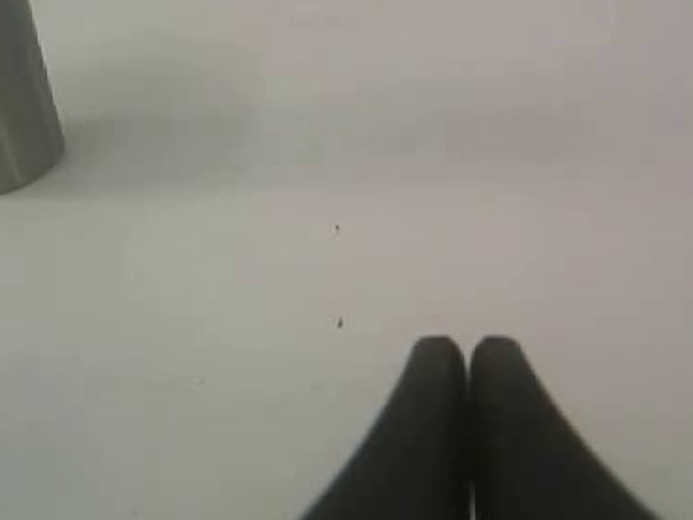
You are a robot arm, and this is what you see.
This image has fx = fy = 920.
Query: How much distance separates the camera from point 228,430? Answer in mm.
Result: 331 millimetres
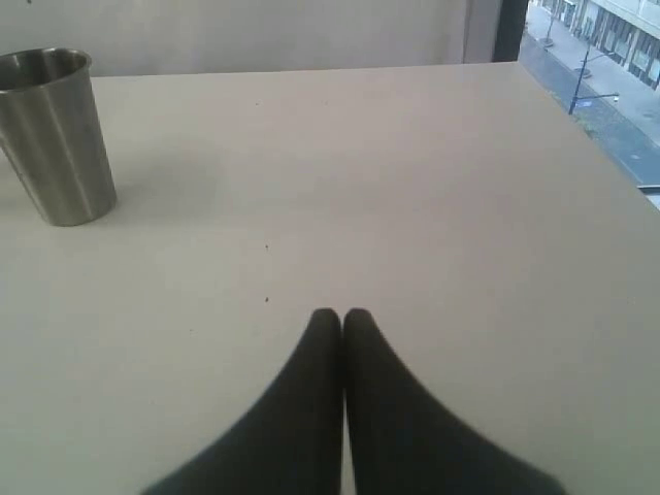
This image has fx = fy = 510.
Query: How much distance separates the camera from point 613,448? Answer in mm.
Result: 266 millimetres
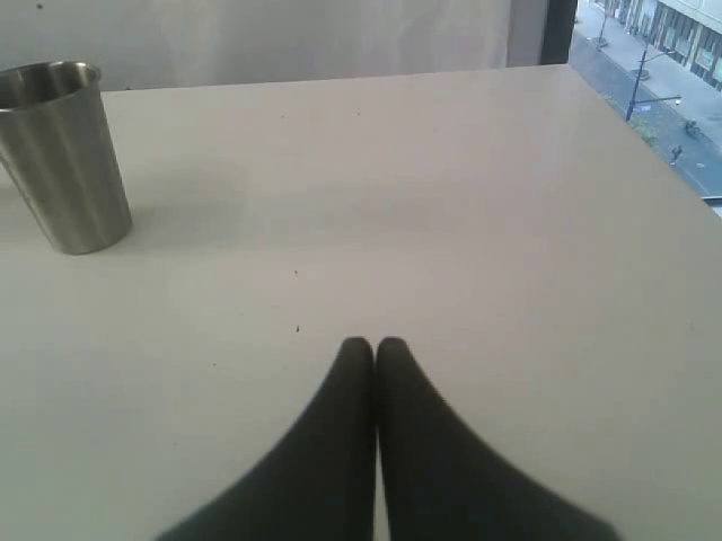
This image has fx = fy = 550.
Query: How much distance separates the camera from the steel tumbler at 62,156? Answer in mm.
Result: 386 millimetres
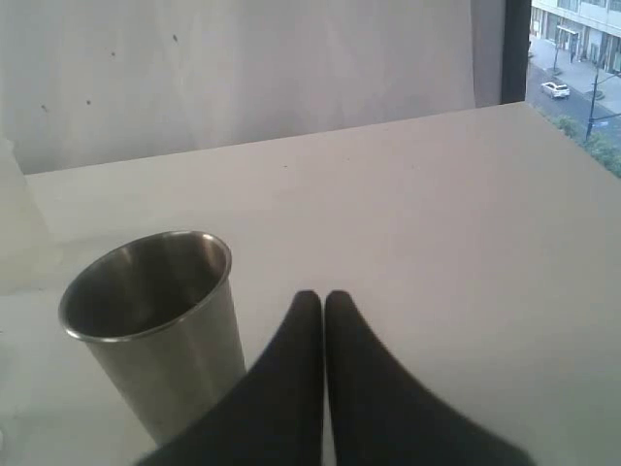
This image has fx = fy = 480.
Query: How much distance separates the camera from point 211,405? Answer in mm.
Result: 271 millimetres
